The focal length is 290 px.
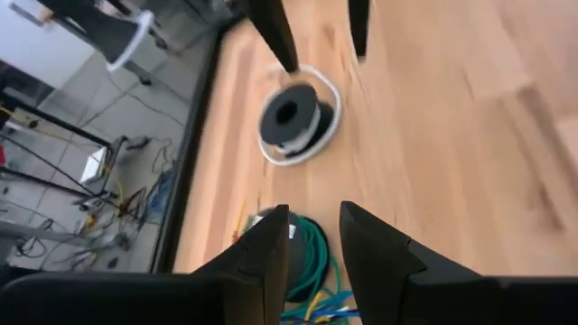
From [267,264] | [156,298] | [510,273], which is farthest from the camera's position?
[510,273]

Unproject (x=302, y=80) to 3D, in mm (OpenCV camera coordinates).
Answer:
(13, -98, 339)

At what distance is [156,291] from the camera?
0.034 metres

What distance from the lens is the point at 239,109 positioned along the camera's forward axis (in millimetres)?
397

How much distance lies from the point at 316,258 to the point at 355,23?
16.0 cm

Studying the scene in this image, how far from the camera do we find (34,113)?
214.7 cm

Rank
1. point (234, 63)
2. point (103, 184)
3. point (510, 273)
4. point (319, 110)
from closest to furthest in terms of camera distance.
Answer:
point (510, 273) → point (319, 110) → point (234, 63) → point (103, 184)

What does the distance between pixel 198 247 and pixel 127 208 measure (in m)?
2.095

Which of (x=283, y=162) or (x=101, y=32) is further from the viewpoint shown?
(x=101, y=32)

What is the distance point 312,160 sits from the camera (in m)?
0.278

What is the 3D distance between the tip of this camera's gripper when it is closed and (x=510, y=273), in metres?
0.125

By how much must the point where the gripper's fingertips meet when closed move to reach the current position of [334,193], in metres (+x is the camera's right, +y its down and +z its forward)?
(0.026, 0.005, 0.138)

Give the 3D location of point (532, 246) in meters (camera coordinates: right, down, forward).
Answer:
(0.131, 0.044, 0.157)

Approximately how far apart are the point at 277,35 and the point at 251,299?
0.417 feet

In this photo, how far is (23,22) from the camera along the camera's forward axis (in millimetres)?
4075

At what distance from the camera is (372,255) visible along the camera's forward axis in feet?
0.244

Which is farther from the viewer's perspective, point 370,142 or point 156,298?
point 370,142

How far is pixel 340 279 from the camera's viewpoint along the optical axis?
0.211 m

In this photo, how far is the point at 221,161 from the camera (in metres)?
0.370

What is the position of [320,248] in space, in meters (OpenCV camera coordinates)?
(0.022, 0.062, 0.219)

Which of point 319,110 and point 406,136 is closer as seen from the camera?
point 406,136

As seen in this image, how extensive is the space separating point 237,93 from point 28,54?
225.85 inches

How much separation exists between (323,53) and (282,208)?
0.932 feet

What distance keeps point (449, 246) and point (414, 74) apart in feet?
0.482

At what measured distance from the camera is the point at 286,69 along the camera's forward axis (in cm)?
15.2

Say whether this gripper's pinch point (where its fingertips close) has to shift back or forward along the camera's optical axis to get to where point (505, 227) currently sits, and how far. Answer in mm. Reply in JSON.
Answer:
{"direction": "forward", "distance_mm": 57}

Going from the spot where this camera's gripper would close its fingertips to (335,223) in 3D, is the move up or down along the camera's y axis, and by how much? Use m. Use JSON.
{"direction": "down", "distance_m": 0.028}
